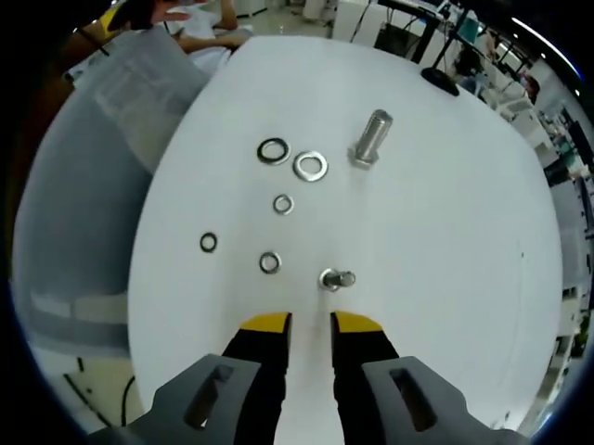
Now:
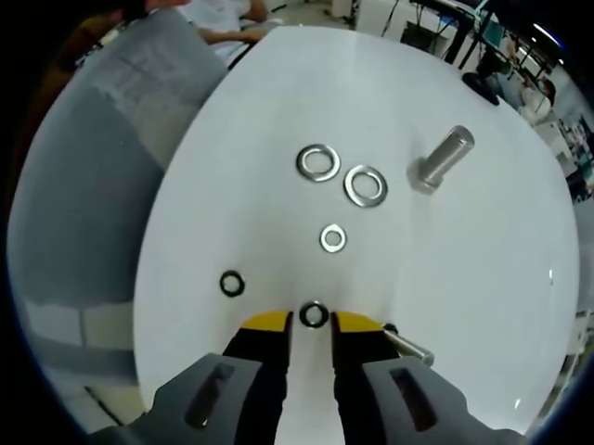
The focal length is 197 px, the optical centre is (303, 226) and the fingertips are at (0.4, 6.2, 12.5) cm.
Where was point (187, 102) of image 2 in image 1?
[173, 111]
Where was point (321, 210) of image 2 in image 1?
[275, 186]
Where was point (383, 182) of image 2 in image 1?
[325, 161]
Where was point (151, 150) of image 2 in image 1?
[138, 155]
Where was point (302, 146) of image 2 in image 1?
[262, 139]
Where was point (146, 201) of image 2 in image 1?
[135, 202]
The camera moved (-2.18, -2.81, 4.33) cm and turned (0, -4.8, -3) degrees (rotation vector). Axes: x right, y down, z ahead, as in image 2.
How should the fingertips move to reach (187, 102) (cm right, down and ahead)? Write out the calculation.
Same point in image 1: (173, 111)
Lens distortion: too large to triangulate
Estimated depth ~ 17.6 cm
Right of the camera ~ -14.3 cm
Down from the camera ~ -15.4 cm
From the fingertips = (right, down, depth) - fingertips = (-14.3, -15.4, 17.6) - (0.4, 6.2, 12.5) = (-14.7, -21.6, 5.1) cm
Between the fingers? no
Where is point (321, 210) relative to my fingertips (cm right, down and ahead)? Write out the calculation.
Same point in image 1: (275, 186)
Lens distortion: small
Without the rotation = (275, 186) rotated by (0, 4.8, 3) degrees = (294, 185)
Parallax in x = 294 - 321 = -27 px
Pixels from centre = 294 - 303 = -9 px
Depth = (focal length * move right - pixels from centre * move ahead) / parallax = (197 * (-2.18) - (-9) * 4.33) / (-27) = (-429.46 - (-38.97)) / (-27) = -390.49 / (-27) = 14.5 cm
Right of the camera = (x - centre x) * depth / focal length = (321 - 303) * 14.5 / 197 = 1.3 cm
Down from the camera = (y - centre y) * depth / focal length = (210 - 226) * 14.5 / 197 = -1.2 cm
From the fingertips = (right, down, depth) - fingertips = (1.3, -1.2, 14.5) - (0.4, 6.2, 12.5) = (0.9, -7.4, 2.0) cm
Between the fingers? no
